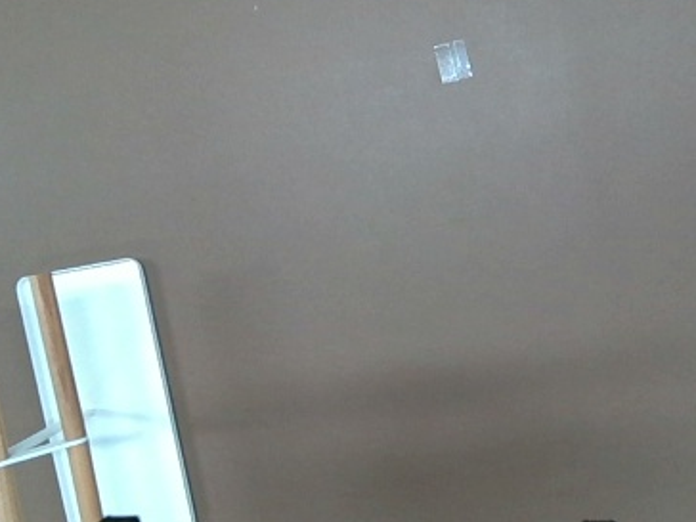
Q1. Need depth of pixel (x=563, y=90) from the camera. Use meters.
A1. 0.564

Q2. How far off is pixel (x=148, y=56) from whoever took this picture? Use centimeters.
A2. 60.7

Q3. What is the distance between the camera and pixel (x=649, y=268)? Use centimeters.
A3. 56.7

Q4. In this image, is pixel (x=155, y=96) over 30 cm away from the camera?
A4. Yes.

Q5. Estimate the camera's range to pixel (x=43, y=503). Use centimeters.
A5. 65.3

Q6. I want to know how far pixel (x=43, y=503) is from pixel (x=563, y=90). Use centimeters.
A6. 55.2

